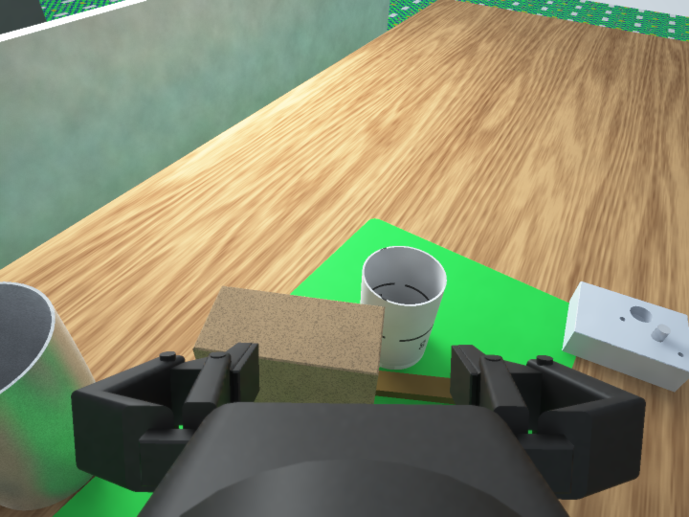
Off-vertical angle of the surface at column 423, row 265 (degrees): 1
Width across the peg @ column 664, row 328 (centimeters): 0.9
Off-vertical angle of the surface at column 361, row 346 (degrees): 90
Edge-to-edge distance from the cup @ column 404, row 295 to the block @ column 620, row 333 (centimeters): 11.5
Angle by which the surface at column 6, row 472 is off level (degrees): 88
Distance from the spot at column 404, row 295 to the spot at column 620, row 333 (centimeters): 17.6
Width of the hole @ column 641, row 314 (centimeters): 1.8
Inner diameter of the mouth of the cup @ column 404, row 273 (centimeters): 5.9
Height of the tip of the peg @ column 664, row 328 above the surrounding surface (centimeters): 1.1
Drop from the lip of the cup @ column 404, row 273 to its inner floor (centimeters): 7.8
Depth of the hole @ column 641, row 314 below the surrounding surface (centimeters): 1.0
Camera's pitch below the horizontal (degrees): 43
